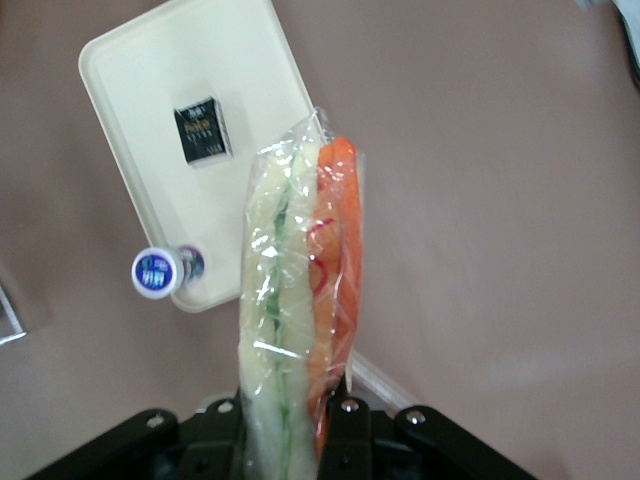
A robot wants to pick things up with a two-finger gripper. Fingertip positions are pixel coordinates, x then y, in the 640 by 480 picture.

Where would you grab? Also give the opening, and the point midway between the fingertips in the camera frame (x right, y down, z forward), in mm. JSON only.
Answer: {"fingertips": [[158, 238], [176, 300]], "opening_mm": 78, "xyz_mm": [-188, 35, 460]}

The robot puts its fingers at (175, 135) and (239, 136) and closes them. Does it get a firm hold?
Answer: Yes

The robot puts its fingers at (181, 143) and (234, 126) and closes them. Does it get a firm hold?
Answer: Yes

